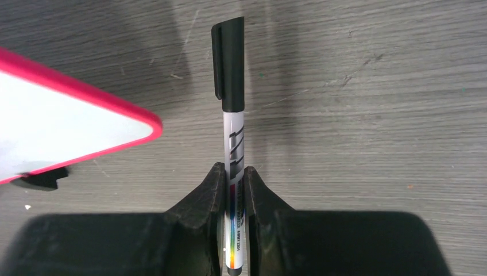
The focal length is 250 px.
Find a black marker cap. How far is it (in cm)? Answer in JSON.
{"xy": [227, 31], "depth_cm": 10.5}
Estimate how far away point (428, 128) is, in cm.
14.1
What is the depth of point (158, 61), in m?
0.16
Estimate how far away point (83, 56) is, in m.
0.17
